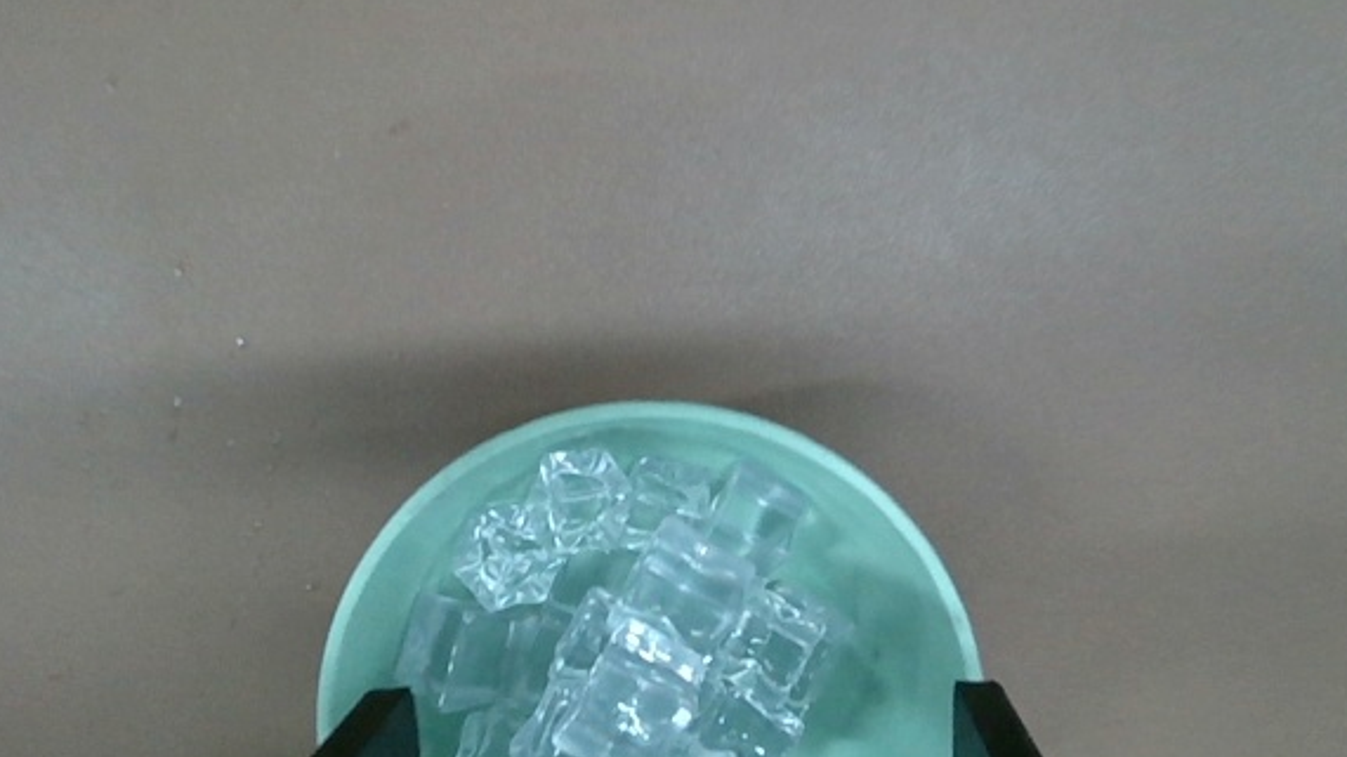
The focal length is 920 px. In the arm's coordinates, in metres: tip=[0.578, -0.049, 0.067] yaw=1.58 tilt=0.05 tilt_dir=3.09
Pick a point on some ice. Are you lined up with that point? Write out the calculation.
Ice: pixel (638, 687)
Where the gripper would land: (697, 617)
Gap right in the image ≈ -0.014 m
Gap up in the image ≈ -0.017 m
Image right, in the arm's axes = (cos(yaw), sin(yaw)) = (cos(1.58), sin(1.58)) = (-0.009, 1.000)
Image up, in the arm's axes = (-sin(yaw), cos(yaw)) = (-1.000, -0.009)
Move = gap right × image right + gap up × image up = -0.014 × (-0.009, 1.000) + (-0.017) × (-1.000, -0.009) = (0.017, -0.014) m
New position = tip + move = (0.578, -0.049) + (0.017, -0.014) = (0.595, -0.063) m
Length of the move = √(0.017² + (-0.014)²) = 0.022 m
Lined up (within 0.02 m)? 0.022 ≥ 0.02, so no
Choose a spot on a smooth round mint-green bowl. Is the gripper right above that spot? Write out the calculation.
Smooth round mint-green bowl: pixel (895, 583)
Where the gripper would land: (697, 617)
Gap right in the image ≈ 0.043 m
Gap up in the image ≈ 0.012 m
Image right, in the arm's axes = (cos(yaw), sin(yaw)) = (cos(1.58), sin(1.58)) = (-0.009, 1.000)
Image up, in the arm's axes = (-sin(yaw), cos(yaw)) = (-1.000, -0.009)
Move = gap right × image right + gap up × image up = 0.043 × (-0.009, 1.000) + 0.012 × (-1.000, -0.009) = (-0.012, 0.043) m
New position = tip + move = (0.578, -0.049) + (-0.012, 0.043) = (0.566, -0.006) m
Length of the move = √((-0.012)² + 0.043²) = 0.045 m
Lined up (within 0.02 m)? 0.045 ≥ 0.02, so no
